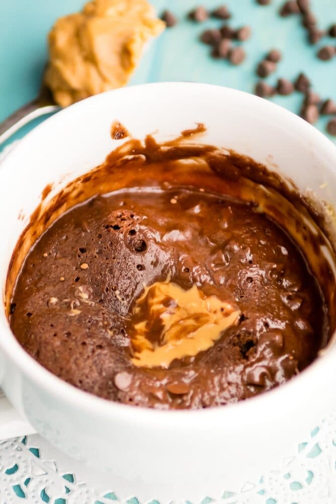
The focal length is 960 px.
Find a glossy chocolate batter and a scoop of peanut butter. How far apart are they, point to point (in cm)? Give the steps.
Glossy chocolate batter: at (126, 317), depth ≈ 26.2 cm
Scoop of peanut butter: at (176, 323), depth ≈ 26.1 cm
Difference in the image plane ≈ 1.4 cm
Depth difference = 26.2 − 26.1 = 0.1 cm
Straight-line distance = √(difference in the image plane² + depth difference²) = √(1.4² + 0.1²) = 1.4 cm
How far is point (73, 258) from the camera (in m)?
0.272
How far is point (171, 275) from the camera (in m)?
0.271
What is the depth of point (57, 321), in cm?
25.4
